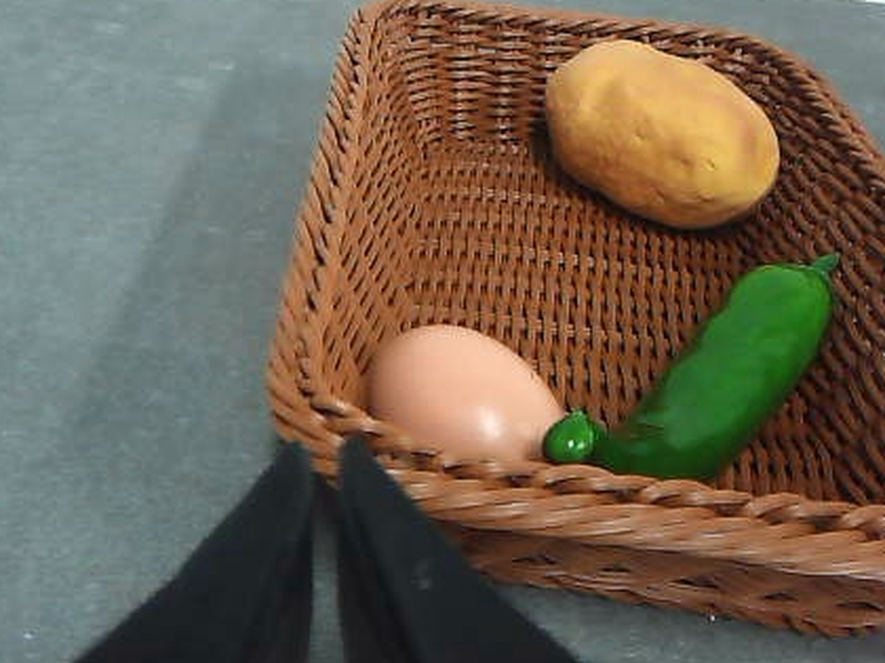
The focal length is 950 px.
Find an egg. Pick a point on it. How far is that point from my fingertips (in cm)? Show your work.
Where the fingertips would meet: at (333, 468), depth ≈ 12.3 cm
Egg: at (462, 390), depth ≈ 24.1 cm
Ahead = object depth - fingertip depth = 24.1 - 12.3 = 11.8 cm
Right of the fingertips ≈ 3.4 cm
Down from the fingertips ≈ 0.9 cm
Straight-line distance = √(ahead² + right² + down²) = √(11.8² + 3.4² + 0.9²) = 12.3 cm
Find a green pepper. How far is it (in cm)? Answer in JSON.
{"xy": [725, 373], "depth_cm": 26.9}
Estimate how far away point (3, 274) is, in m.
0.34
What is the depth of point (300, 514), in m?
0.10
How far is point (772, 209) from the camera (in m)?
0.37
